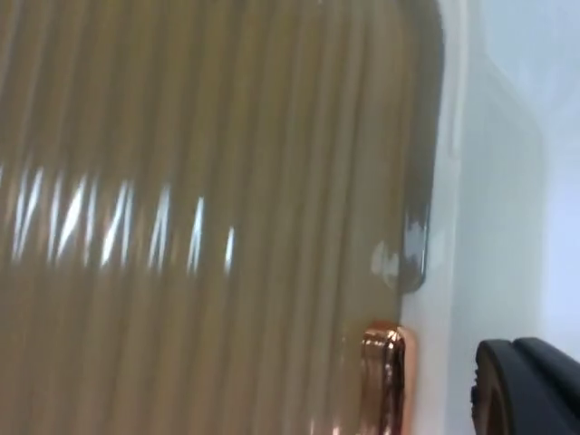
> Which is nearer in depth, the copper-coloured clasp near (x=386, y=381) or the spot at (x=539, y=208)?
the copper-coloured clasp near (x=386, y=381)
